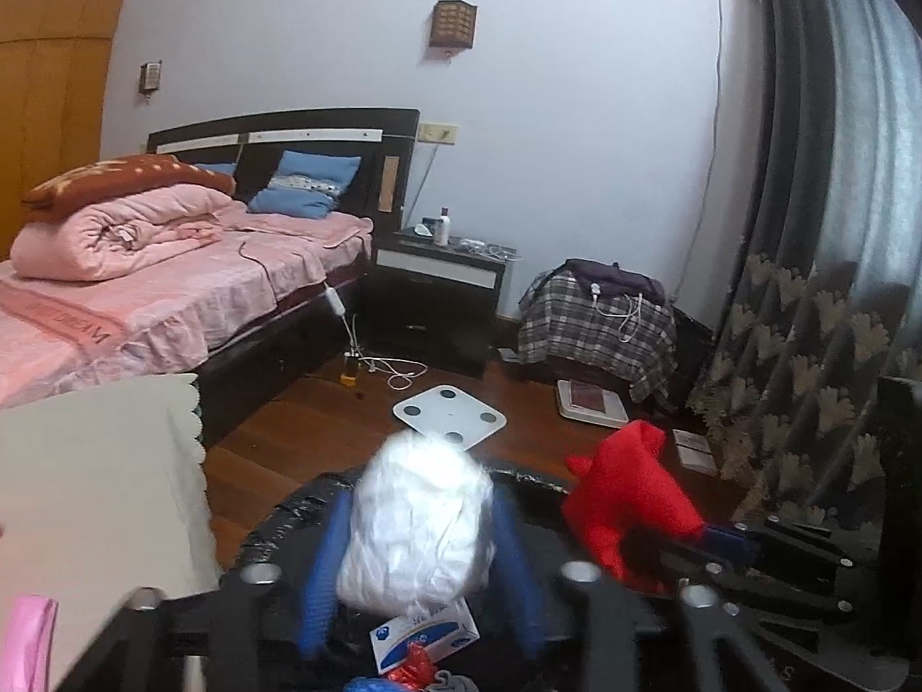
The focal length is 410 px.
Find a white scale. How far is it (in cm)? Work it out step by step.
Pixel: (450, 413)
Endpoints: (408, 398), (496, 432)
Size in the image = √((496 - 408)² + (432 - 398)²) = 94 px
Actual size ≈ 31.5 cm
Depth = focal length · actual size / size in the image = 410 · 31.5 / 94 = 137.4 cm
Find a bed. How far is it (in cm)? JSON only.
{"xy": [89, 304], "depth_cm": 73.7}
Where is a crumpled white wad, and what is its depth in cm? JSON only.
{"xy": [419, 523], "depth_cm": 10.5}
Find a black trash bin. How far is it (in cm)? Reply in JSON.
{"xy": [285, 515], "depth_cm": 25.3}
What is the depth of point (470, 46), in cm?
128.3
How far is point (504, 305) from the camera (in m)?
1.775
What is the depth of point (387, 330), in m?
1.594
